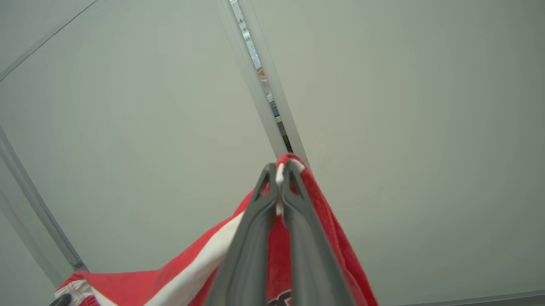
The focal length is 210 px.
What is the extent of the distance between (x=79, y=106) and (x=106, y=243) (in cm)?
57.4

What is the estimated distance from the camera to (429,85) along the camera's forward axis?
1.597ft

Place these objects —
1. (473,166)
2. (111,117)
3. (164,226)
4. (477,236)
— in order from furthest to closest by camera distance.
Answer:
1. (164,226)
2. (111,117)
3. (477,236)
4. (473,166)

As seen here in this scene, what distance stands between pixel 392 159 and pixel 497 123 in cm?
24.6

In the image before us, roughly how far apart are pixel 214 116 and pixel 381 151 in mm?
480

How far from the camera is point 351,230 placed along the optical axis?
0.633 meters

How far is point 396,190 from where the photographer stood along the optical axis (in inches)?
22.51

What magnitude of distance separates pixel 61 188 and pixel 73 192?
0.204 ft

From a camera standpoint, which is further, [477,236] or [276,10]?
[477,236]

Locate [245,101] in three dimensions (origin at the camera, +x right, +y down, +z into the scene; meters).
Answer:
(-0.077, -0.144, 0.597)

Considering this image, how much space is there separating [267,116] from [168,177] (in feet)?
1.335

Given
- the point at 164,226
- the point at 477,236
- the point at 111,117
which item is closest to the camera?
the point at 477,236

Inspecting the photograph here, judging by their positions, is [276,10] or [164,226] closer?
[276,10]

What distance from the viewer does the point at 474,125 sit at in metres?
0.487

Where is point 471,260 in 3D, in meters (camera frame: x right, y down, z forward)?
(0.578, 0.316, 0.575)

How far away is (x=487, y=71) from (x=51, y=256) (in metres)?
1.498

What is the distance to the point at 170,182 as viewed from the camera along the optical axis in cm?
72.0

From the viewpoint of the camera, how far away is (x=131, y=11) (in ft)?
1.898

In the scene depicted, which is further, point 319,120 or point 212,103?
point 212,103

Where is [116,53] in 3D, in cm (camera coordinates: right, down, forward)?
(-47.4, -30.2, 62.4)

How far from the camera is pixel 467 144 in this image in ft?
1.649

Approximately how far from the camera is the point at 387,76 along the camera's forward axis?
501 mm

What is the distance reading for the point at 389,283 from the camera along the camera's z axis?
65.6cm
